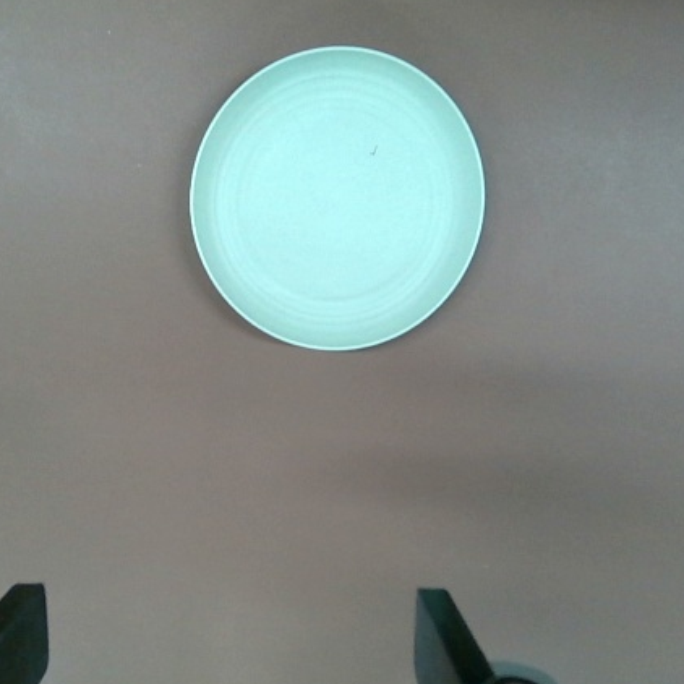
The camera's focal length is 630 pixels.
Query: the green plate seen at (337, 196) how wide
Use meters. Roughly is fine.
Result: around 0.23 m
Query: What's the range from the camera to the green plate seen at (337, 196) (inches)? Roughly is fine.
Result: around 20 in
